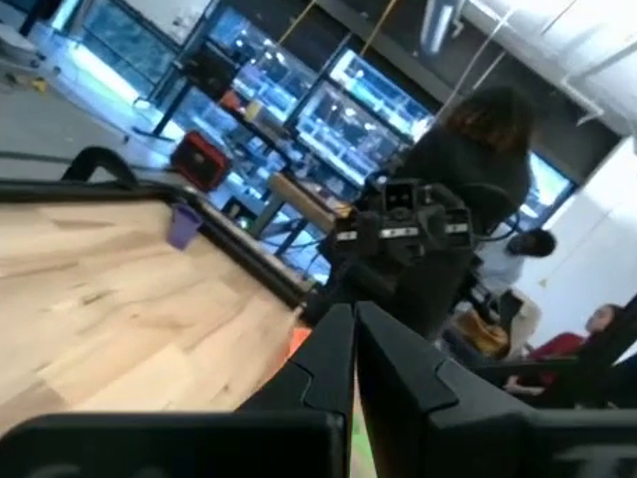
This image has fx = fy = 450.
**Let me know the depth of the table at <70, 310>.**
0.40 m.

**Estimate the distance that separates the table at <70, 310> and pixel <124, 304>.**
0.07 m.

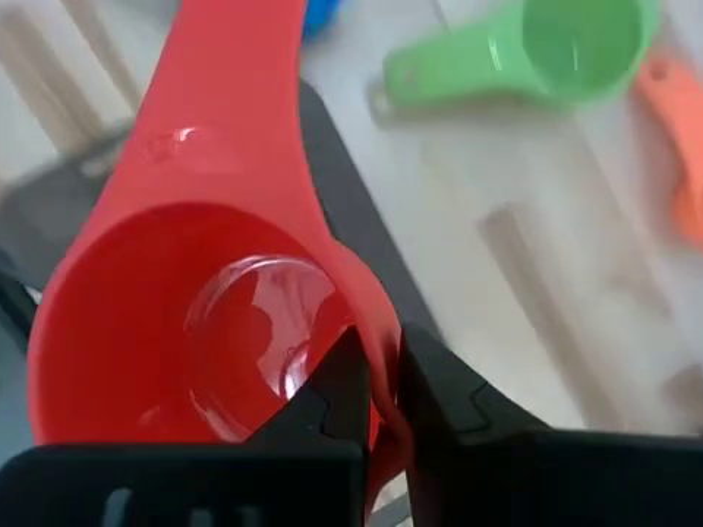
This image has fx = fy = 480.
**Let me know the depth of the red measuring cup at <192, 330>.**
0.14 m.

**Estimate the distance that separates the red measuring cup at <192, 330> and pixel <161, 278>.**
0.02 m.

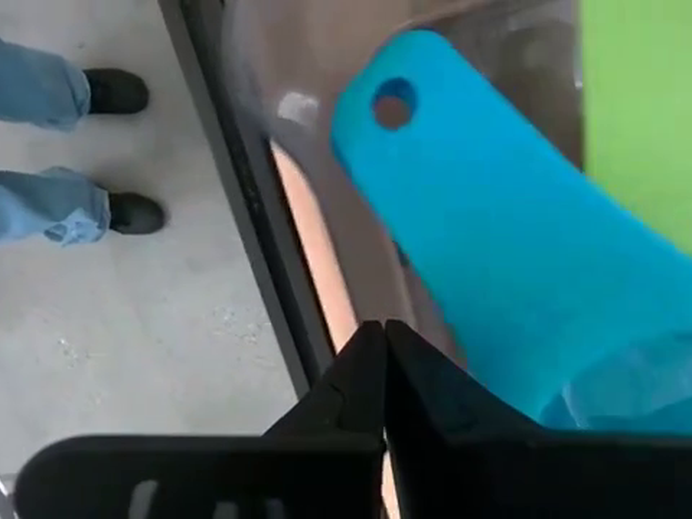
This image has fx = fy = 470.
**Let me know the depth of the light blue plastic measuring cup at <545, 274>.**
0.09 m.

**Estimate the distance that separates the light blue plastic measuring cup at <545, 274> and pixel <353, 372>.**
0.04 m.

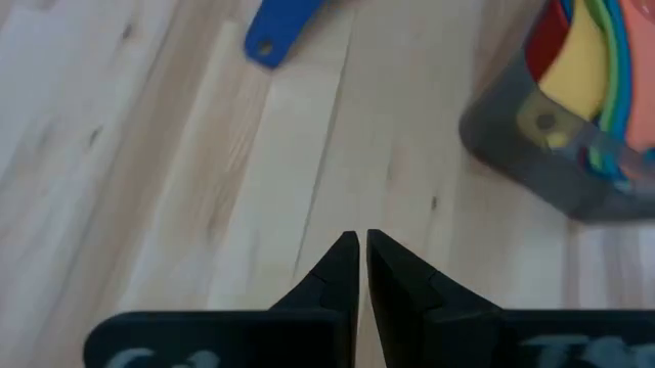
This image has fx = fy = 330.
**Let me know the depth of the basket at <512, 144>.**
0.20 m.

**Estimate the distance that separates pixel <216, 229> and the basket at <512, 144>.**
0.18 m.

